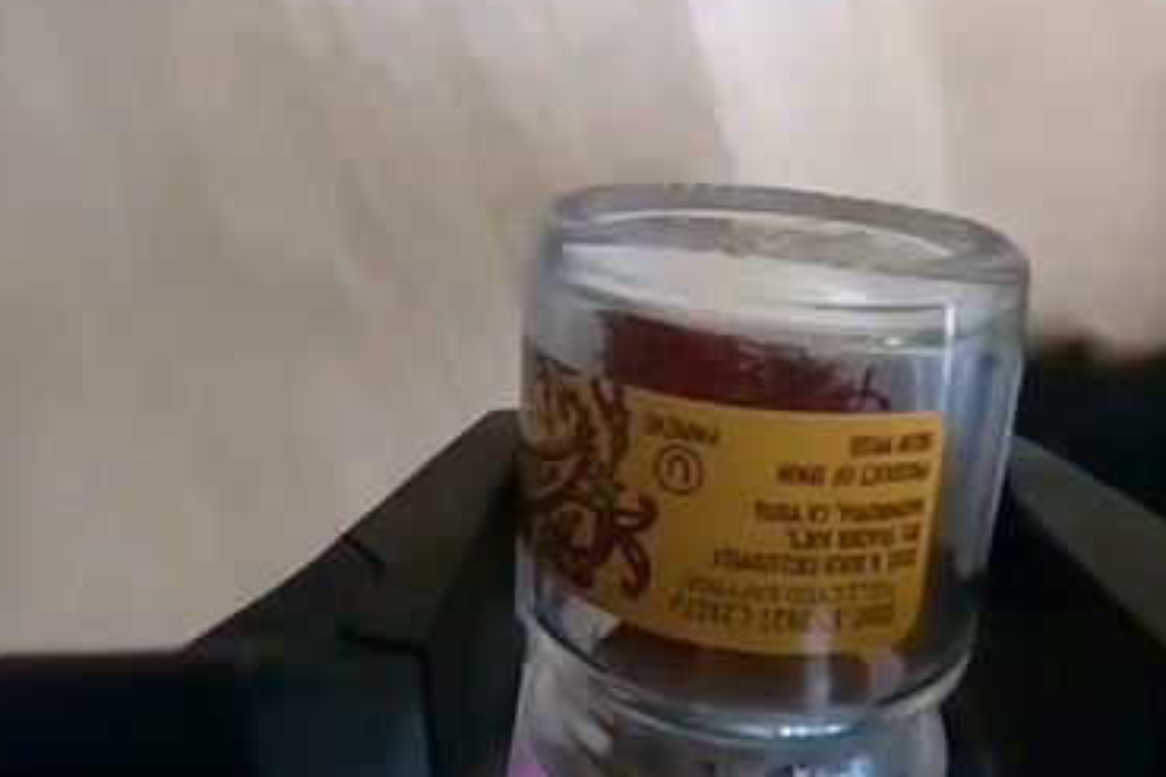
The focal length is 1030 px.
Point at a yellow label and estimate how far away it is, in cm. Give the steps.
Position in the image: (725, 519)
Edges: (527, 487), (927, 545)
Apparent span = √((927 - 527)² + (545 - 487)²) = 404 px
Physical span ≈ 3.0 cm
Depth = focal length × physical span / apparent span = 1030 × 3.0 / 404 = 7.6 cm
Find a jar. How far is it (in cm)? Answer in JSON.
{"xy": [775, 333], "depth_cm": 6.9}
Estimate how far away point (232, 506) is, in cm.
19.3
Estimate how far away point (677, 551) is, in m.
0.073
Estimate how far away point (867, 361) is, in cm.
6.9
